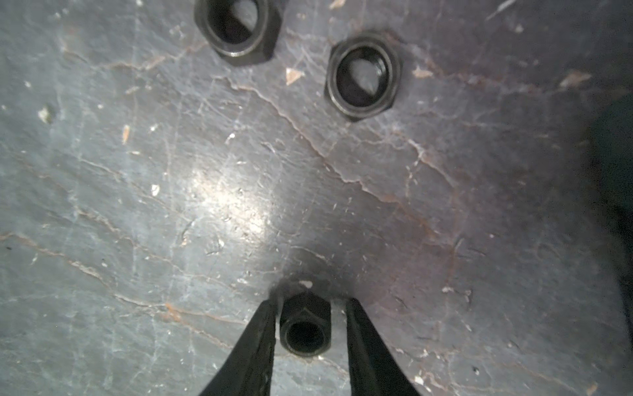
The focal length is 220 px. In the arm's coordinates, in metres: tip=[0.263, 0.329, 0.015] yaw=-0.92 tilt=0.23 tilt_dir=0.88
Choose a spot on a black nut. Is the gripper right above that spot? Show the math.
Black nut: pixel (305, 329)
Spot straight below the gripper: (312, 318)
Error right in the image ≈ -0.003 m
Error up in the image ≈ -0.003 m
Image right, in the arm's axes = (cos(yaw), sin(yaw)) = (cos(-0.92), sin(-0.92)) = (0.606, -0.796)
Image up, in the arm's axes = (-sin(yaw), cos(yaw)) = (0.796, 0.606)
Move = error right * image right + error up * image up = -0.003 * (0.606, -0.796) + (-0.003) * (0.796, 0.606) = (-0.004, 0.001) m
Goal = tip + move = (0.263, 0.329) + (-0.004, 0.001) = (0.259, 0.330) m
Length of the move = sqrt((-0.004)^2 + 0.001^2) = 0.004 m
Lined up (within 0.02 m)? 0.004 < 0.02, so yes
